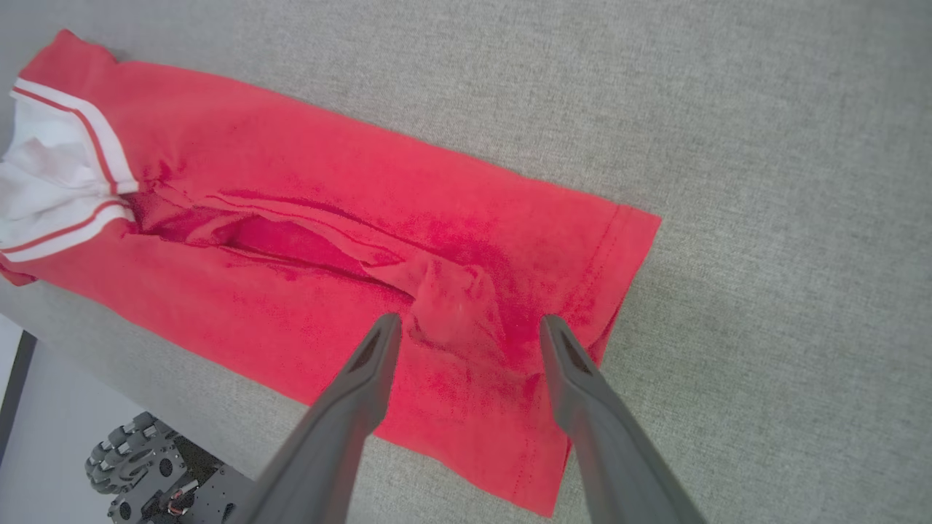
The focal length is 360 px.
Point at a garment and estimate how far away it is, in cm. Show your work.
Location: (250, 219)
Edges: (253, 378), (350, 118)
Size in the image = √((350 − 253)² + (378 − 118)²) = 278 px
Actual size ≈ 14.9 cm
Distance = focal length × actual size / size in the image = 360 × 14.9 / 278 = 19.3 cm
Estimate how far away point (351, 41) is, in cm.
19.9
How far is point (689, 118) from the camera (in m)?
0.154
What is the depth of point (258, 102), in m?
0.197
